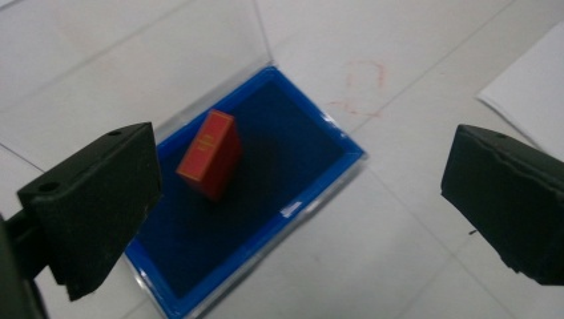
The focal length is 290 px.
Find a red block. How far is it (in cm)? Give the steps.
Pixel: (208, 156)
Edge pixels: (195, 187), (235, 119)
Apparent span = sqrt((235 - 195)**2 + (187 - 119)**2) = 79 px
True span ~ 3.4 cm
Depth = focal length * true span / apparent span = 290 * 3.4 / 79 = 12.5 cm
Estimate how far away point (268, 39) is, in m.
0.213
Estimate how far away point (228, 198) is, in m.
0.156
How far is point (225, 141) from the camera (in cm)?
13.0
